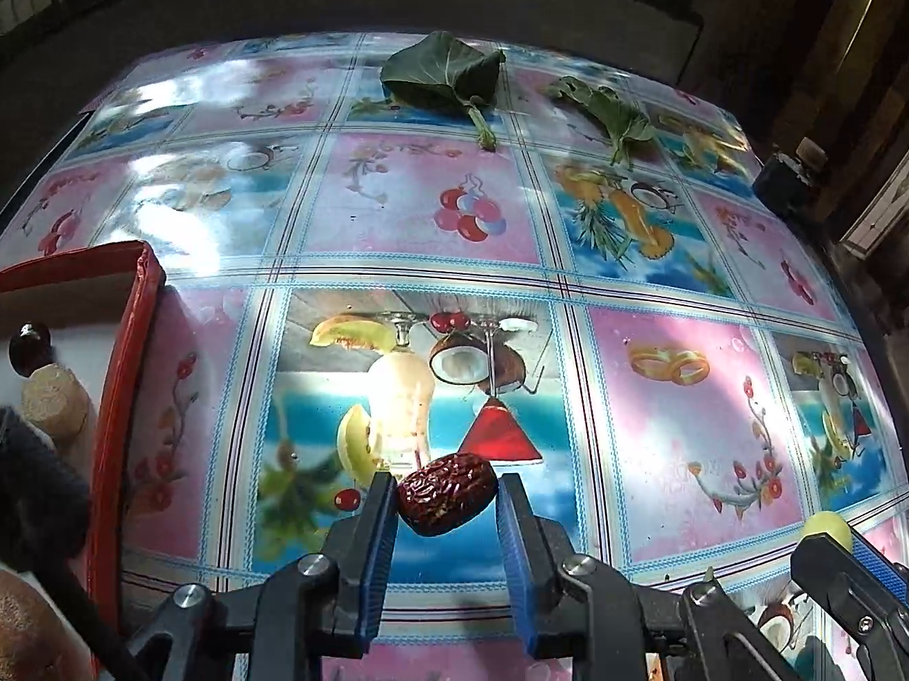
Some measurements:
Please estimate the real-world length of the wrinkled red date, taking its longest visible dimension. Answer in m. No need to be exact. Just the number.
0.03
